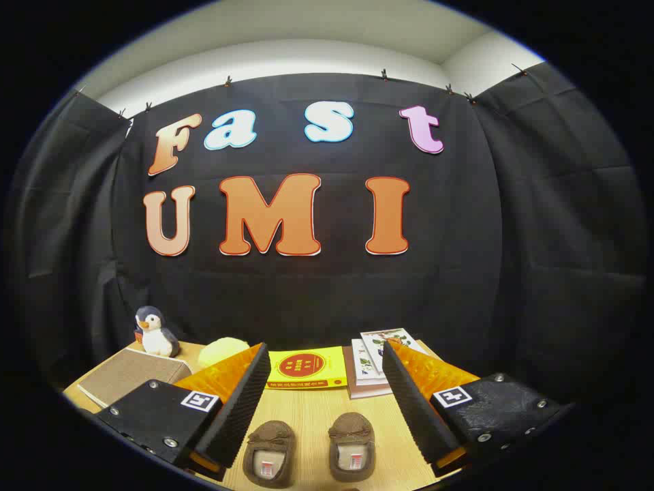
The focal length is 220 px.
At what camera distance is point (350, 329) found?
779 millimetres

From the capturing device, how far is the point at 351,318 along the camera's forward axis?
0.779 m

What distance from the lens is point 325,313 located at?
30.48 inches

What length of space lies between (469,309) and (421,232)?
43.8cm

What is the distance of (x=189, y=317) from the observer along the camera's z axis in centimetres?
76.0

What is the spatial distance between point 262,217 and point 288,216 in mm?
91

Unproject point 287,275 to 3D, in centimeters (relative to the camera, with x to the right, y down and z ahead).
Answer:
(-13.7, 12.1, 76.5)

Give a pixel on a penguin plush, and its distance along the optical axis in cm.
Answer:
[154, 331], 49.9 cm

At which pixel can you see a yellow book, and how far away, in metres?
(306, 368), 0.510 metres

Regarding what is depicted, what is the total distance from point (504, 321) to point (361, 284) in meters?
0.696

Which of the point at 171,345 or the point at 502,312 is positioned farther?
the point at 502,312

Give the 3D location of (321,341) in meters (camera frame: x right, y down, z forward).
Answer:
(-0.022, 0.414, 0.773)

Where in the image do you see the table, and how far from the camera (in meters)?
(306, 416), 0.366 meters

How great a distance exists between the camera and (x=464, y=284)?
783 millimetres

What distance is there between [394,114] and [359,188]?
1.420 ft

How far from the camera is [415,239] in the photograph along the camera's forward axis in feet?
2.582

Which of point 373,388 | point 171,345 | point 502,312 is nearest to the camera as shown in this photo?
point 373,388

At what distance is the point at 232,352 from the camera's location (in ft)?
1.638

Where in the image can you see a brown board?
[132,377]

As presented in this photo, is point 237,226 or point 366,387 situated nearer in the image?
point 366,387

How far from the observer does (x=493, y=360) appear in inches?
27.63
